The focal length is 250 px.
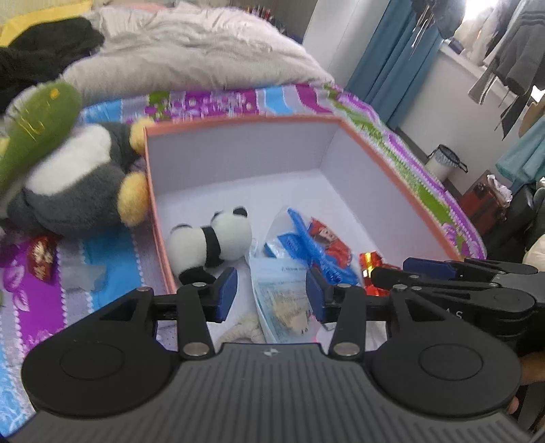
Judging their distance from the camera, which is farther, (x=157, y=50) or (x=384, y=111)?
(x=384, y=111)

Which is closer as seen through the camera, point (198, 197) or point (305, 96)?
point (198, 197)

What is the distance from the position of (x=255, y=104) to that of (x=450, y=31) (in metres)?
1.15

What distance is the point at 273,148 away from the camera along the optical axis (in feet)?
1.26

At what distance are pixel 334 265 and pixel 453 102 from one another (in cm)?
210.2

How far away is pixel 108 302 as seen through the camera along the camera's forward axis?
0.784 feet

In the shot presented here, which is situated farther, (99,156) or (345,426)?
(99,156)

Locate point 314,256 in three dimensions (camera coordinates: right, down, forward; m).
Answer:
(0.050, 0.049, 0.297)

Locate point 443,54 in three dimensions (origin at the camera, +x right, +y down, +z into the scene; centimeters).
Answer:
(139.4, -129.9, 140.8)

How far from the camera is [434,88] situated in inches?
64.05

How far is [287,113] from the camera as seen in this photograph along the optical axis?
0.58m

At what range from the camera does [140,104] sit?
43.8 cm

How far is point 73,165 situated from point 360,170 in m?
0.40

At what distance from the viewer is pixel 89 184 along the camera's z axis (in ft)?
0.72

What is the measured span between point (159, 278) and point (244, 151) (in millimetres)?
212

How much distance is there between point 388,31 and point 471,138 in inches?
44.70

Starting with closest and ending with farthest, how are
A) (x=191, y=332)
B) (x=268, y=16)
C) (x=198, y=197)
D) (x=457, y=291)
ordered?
1. (x=191, y=332)
2. (x=457, y=291)
3. (x=198, y=197)
4. (x=268, y=16)

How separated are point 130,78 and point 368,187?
493 millimetres

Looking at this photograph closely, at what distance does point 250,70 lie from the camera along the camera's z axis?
22.82 inches

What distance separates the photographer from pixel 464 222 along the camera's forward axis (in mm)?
524

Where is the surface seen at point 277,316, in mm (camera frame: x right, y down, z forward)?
(5, 102, 239)

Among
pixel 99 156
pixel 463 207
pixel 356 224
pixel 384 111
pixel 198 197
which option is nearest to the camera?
pixel 99 156

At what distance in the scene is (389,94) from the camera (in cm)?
185.8
